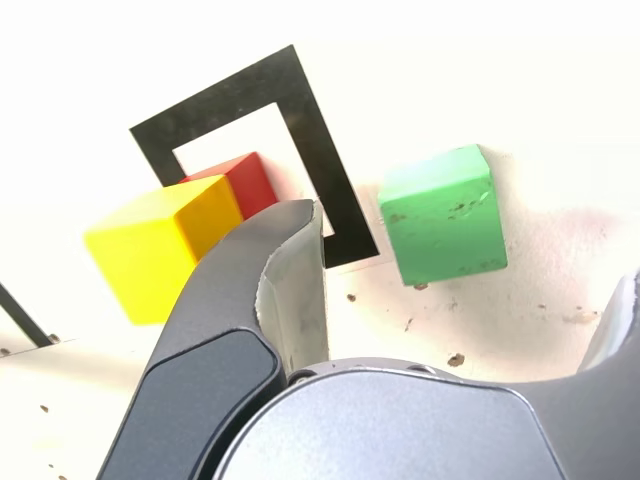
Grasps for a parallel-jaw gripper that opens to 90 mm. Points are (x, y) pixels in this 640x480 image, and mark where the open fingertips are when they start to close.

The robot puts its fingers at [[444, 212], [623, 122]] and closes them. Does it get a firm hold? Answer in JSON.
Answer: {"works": false, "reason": "finger_hits_object"}

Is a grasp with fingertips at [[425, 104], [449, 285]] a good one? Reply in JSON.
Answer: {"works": true}

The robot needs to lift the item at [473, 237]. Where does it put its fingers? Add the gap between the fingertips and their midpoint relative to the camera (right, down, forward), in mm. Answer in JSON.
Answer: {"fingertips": [[371, 220], [517, 186]], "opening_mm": 63, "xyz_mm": [54, -16, 171]}

